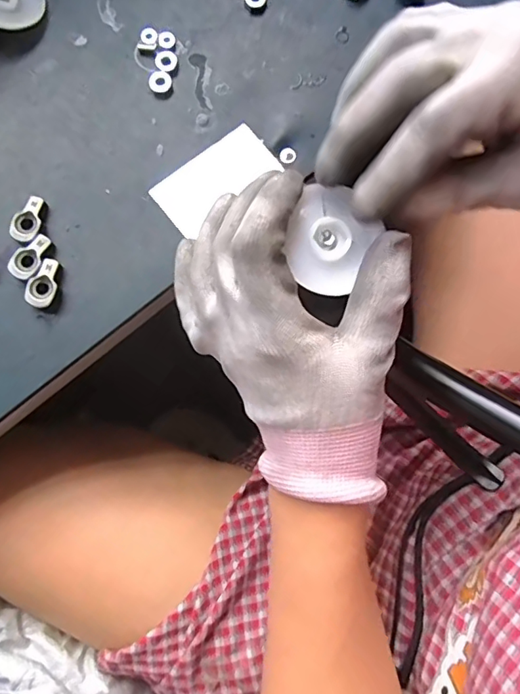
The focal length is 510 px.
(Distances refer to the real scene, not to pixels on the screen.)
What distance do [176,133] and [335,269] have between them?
15.9 centimetres

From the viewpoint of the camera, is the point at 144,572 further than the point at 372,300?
Yes

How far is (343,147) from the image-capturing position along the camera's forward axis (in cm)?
20.6

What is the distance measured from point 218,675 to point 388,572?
0.429 feet

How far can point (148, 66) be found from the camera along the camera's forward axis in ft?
1.041

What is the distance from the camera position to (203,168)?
306 mm

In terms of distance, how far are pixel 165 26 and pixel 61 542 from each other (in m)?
0.344

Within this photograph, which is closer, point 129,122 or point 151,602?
point 129,122

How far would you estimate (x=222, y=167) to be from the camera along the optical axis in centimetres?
30.6

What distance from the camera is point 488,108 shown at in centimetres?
18.2

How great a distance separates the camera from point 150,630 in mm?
346

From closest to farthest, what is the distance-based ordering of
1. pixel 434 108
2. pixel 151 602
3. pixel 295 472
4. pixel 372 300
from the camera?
1. pixel 434 108
2. pixel 372 300
3. pixel 295 472
4. pixel 151 602

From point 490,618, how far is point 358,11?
360 millimetres

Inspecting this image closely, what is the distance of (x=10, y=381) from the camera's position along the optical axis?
292 millimetres

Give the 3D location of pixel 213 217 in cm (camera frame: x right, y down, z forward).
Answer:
(-2.4, -6.5, 25.4)

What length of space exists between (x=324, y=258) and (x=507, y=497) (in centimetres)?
20.8

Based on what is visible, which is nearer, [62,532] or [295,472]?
[295,472]

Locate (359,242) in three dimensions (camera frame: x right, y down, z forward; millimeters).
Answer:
(44, -47, 229)

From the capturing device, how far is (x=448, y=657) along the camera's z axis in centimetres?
28.2

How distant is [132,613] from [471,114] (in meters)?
0.344

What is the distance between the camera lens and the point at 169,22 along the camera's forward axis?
32.4cm

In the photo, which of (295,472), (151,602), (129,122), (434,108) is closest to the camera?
(434,108)

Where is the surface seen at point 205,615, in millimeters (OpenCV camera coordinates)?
(-37, 177, 352)
